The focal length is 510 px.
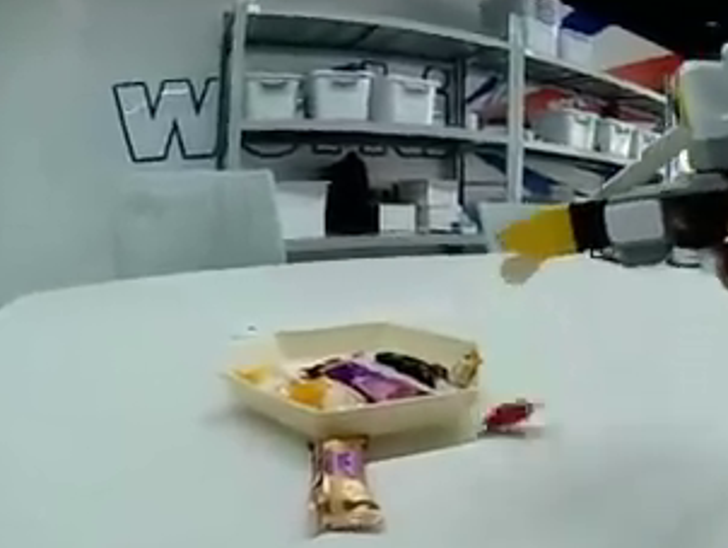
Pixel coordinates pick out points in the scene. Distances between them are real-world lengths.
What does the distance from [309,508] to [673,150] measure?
28.3cm

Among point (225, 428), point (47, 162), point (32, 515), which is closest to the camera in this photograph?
point (32, 515)

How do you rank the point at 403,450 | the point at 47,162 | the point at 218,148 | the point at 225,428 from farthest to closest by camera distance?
the point at 218,148, the point at 47,162, the point at 225,428, the point at 403,450

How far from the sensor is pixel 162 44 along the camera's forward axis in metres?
2.493

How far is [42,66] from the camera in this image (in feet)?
7.015

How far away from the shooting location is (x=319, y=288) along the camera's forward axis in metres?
0.927

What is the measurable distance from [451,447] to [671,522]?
5.99 inches

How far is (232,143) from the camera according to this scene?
2144 millimetres

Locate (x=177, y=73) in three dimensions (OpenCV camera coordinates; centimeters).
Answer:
(-104.8, -113.7, 255.7)

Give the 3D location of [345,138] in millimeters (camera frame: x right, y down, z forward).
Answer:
(-109, -750, 2756)

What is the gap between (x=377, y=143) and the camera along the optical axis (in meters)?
2.919

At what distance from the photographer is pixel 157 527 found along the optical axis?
23.2cm

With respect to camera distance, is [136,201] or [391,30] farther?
[391,30]

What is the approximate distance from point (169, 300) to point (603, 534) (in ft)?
2.604

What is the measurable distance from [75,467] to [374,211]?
256.5 cm

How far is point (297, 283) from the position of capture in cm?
97.3

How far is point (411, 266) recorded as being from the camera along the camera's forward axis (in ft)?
3.853

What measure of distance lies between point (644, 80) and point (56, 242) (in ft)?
14.997

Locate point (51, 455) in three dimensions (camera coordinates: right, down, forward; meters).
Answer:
(-0.232, 0.119, 0.303)

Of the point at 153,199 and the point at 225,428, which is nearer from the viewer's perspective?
the point at 225,428

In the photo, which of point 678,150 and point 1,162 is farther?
point 1,162

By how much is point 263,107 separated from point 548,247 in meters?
2.213

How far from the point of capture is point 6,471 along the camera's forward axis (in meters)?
0.274
